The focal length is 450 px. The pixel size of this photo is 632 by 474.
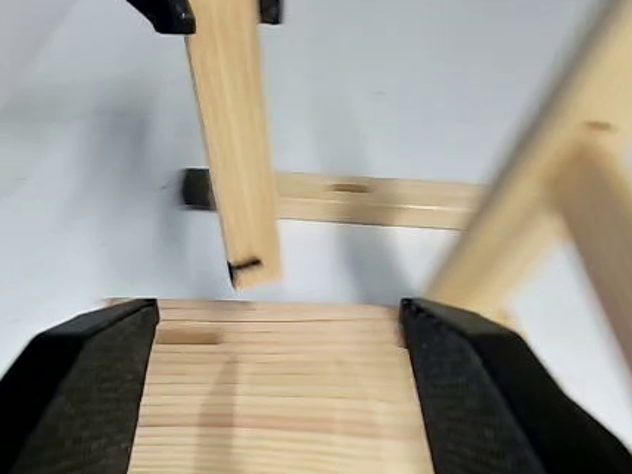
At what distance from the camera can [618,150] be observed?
0.166 meters

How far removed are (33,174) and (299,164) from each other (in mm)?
219

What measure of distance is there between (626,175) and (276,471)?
0.173 m

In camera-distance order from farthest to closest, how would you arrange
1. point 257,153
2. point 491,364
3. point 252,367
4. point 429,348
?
point 252,367
point 257,153
point 429,348
point 491,364

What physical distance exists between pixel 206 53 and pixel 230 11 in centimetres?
1.5

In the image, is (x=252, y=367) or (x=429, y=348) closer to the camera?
(x=429, y=348)

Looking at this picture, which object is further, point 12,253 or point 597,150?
point 12,253

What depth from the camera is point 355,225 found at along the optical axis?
0.346m

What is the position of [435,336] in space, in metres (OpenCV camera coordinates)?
(0.023, 0.019, 0.086)

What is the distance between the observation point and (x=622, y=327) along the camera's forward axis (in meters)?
0.131

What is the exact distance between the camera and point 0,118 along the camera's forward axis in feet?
1.356

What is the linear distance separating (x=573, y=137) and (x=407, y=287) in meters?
0.154

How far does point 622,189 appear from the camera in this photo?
14.8cm

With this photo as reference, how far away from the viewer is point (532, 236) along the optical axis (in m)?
0.191

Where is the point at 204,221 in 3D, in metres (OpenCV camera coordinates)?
(-0.085, -0.011, 0.335)

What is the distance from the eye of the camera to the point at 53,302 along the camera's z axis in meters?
0.270

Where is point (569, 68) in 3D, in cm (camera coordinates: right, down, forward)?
(8.5, -5.6, 16.3)

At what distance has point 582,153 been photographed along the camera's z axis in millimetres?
165

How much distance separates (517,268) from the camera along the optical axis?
0.202m

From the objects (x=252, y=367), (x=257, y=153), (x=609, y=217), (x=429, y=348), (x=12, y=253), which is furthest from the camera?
(x=12, y=253)

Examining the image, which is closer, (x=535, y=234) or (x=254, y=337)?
(x=535, y=234)

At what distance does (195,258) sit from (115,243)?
5.9 centimetres

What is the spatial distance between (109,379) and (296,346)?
0.548ft
